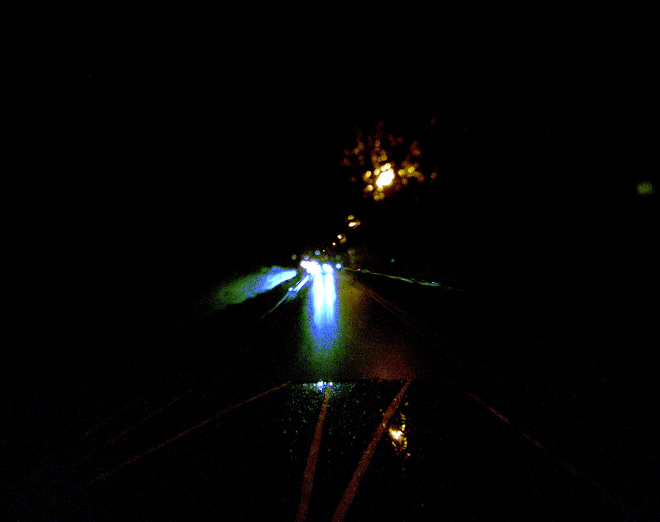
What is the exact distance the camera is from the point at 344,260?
245 ft

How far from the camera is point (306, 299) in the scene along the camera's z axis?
10383 millimetres

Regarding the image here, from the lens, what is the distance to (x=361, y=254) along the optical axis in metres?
42.2

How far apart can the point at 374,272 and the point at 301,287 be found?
43.2 feet

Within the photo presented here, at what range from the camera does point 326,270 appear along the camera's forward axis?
3082 cm

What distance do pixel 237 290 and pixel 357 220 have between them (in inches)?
546

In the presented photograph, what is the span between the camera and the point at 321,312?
25.0 ft

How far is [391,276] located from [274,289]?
11.4 m

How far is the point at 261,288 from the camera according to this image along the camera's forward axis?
1069cm

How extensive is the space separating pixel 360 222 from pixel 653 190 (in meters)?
15.1

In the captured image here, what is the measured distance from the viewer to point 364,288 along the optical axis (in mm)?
13407

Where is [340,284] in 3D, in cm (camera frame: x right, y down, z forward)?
(66, 144, 1615)

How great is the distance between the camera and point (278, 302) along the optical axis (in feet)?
29.5

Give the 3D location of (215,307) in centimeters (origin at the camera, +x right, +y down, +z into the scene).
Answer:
(-313, 118, 626)

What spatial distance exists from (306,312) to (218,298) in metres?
2.74

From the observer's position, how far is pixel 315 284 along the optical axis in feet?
55.1

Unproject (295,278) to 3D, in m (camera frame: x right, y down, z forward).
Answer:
(-3.35, 1.37, 21.69)
